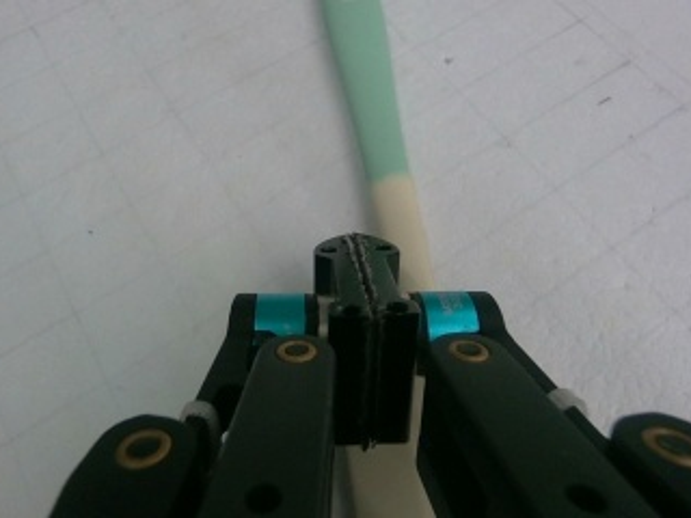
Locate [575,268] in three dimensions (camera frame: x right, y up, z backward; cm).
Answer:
(5.5, -0.2, -11.7)

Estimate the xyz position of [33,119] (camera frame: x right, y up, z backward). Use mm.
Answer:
(-91, 41, -128)

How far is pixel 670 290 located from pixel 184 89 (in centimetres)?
13.6

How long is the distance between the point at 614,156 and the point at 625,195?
12mm

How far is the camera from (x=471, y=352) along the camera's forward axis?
2.86 inches

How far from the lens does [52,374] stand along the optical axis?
103 mm

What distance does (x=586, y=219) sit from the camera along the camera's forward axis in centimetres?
12.3

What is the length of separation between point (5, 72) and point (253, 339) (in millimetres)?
126

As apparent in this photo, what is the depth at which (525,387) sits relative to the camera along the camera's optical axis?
0.209 feet

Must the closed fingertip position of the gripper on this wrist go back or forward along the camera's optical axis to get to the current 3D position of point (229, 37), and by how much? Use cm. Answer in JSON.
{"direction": "forward", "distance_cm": 2.9}

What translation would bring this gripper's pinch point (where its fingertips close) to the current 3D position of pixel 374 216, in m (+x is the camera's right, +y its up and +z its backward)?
(0.009, 0.017, -0.008)

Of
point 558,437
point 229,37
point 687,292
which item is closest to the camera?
point 558,437

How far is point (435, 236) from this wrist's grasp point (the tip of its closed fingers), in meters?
0.03

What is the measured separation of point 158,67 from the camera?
0.14m

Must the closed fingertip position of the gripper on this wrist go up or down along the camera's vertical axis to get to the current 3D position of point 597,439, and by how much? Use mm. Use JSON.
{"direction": "down", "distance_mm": 17}

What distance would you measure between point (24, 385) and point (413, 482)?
0.289 ft

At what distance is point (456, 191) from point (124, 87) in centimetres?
10.0

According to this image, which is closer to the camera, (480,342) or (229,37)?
(480,342)

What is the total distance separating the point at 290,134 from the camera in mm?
129

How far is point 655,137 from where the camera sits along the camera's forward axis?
133mm

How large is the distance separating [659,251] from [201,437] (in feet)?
0.38

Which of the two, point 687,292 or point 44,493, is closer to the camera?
point 44,493

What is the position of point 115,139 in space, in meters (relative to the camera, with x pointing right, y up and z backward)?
(-0.065, 0.034, -0.127)

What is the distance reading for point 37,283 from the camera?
11.0cm

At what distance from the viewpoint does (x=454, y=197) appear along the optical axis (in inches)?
4.85

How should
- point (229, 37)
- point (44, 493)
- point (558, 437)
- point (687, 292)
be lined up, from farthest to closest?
point (229, 37), point (687, 292), point (44, 493), point (558, 437)

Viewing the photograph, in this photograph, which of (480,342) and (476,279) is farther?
(476,279)
